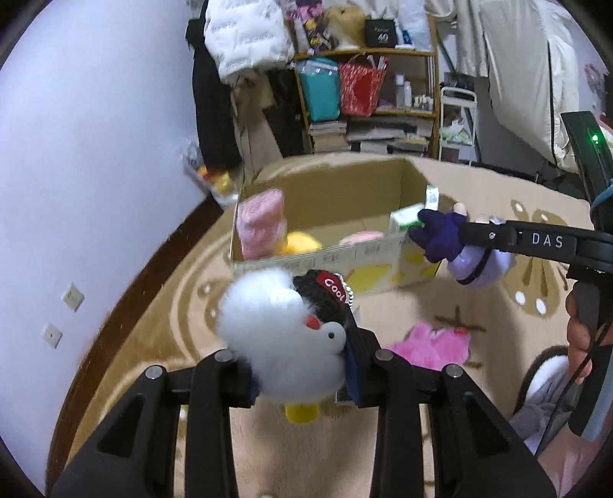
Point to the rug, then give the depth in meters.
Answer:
[161,344], 0.294 meters

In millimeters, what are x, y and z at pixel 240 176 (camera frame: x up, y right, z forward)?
(392, -333, 1178)

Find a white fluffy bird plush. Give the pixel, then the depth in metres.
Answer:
(276, 340), 0.080 metres

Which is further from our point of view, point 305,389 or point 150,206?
point 150,206

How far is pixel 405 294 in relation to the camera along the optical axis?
0.293 metres

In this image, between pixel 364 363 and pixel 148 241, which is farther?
pixel 148 241

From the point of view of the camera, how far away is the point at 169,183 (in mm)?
1044

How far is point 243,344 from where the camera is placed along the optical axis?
0.265ft

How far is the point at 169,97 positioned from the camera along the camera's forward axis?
87.7 centimetres

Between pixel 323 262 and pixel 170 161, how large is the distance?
114.6 centimetres

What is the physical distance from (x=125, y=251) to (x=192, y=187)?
0.529 meters

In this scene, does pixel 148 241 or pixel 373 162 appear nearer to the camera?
pixel 373 162

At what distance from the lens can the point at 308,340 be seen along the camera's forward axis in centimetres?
8.1

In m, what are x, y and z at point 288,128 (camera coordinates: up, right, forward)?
(0.671, -0.079, 1.183)

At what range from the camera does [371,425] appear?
0.187 metres

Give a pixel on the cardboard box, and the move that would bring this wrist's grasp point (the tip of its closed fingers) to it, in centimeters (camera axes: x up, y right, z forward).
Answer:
(317, 214), offset (9.2, 2.4, 24.2)

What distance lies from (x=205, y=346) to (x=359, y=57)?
120.1 centimetres

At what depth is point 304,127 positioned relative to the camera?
1.157 metres

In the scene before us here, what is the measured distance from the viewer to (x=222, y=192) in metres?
1.212

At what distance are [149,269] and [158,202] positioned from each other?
0.342 meters
